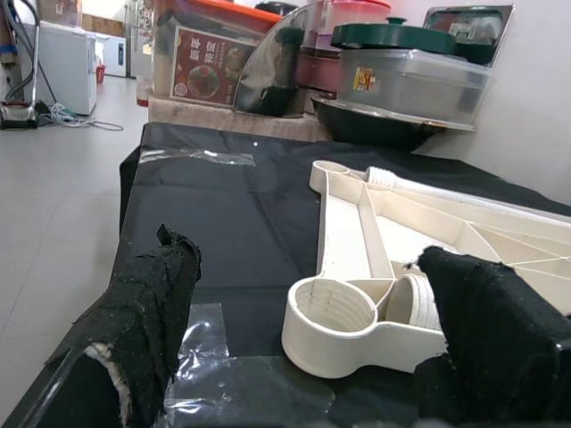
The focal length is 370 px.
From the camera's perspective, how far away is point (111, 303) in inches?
2.58

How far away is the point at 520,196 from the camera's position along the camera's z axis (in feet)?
2.39

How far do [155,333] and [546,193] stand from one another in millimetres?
935

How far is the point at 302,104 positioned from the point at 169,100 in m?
0.44

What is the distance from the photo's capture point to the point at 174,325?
8.0cm

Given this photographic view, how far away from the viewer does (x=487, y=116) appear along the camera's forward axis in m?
0.92

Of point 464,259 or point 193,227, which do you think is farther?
point 193,227

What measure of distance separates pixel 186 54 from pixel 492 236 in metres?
0.92

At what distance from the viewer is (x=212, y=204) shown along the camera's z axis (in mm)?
415

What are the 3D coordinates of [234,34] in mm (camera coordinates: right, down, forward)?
(-152, -506, 1024)

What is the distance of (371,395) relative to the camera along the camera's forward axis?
21.0 centimetres

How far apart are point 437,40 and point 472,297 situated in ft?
3.10

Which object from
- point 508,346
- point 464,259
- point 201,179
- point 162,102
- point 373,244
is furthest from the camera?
point 162,102

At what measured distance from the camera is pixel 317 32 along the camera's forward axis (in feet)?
3.88

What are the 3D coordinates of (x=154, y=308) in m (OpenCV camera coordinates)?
(-0.026, 0.019, 0.070)

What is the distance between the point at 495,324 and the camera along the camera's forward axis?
2.80 inches

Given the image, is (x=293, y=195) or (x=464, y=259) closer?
(x=464, y=259)

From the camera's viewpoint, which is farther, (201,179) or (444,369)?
(201,179)

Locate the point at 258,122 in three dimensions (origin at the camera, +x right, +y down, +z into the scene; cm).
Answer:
(-9.1, -27.7, 111.6)

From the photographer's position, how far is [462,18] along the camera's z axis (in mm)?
964

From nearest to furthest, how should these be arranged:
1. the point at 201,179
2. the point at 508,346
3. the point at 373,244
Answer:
the point at 508,346, the point at 373,244, the point at 201,179

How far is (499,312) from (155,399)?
7.0 cm

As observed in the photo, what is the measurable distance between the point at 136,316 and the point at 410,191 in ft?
1.55
